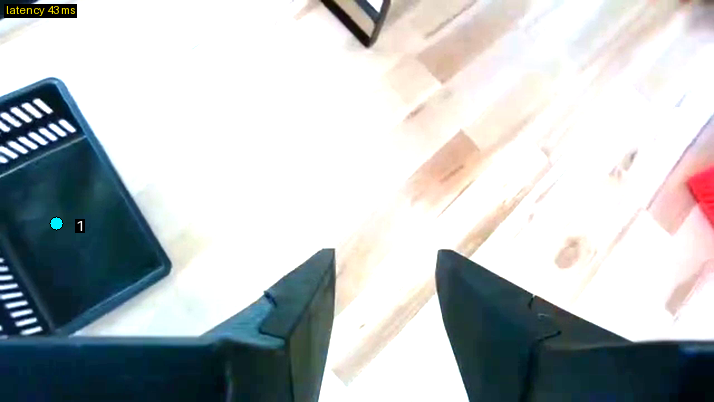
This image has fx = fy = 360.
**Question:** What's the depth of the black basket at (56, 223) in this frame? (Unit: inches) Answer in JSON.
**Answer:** {"estimate_in": 11}

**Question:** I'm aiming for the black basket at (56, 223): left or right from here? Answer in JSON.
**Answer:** {"estimate": "left"}

